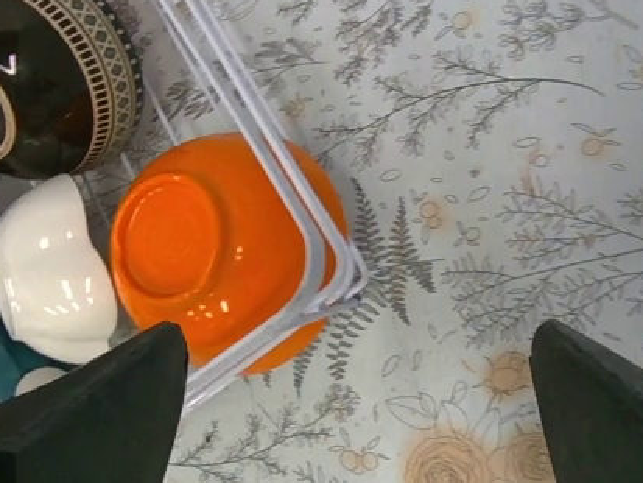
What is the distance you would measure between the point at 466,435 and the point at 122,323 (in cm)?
17.3

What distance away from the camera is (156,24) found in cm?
40.8

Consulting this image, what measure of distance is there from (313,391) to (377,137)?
130mm

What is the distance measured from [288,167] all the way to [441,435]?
0.139 meters

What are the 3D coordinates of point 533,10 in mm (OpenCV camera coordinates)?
(99, -108, 311)

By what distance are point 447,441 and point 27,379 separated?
20.4 centimetres

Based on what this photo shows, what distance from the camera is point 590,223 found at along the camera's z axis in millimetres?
287

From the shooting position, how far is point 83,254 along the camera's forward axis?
30.8 cm

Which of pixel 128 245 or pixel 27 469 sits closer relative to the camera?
pixel 27 469

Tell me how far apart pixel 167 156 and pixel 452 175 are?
131mm

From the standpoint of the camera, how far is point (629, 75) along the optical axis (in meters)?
0.288

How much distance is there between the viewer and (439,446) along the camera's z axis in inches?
11.93

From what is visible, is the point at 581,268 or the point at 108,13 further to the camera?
the point at 108,13

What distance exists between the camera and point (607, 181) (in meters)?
0.287

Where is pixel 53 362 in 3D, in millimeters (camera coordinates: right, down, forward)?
(-136, 62, 350)

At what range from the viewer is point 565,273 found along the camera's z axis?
289 millimetres

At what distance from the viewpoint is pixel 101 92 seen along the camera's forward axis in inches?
12.57

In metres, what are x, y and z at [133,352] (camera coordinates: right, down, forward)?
(-0.034, 0.020, 0.123)

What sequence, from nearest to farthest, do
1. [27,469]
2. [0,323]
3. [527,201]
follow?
[27,469] < [527,201] < [0,323]

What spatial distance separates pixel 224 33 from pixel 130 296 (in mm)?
170

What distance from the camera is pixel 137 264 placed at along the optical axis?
288mm

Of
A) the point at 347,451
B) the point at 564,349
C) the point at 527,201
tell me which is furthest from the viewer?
the point at 347,451

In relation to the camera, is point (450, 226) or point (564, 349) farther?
point (450, 226)
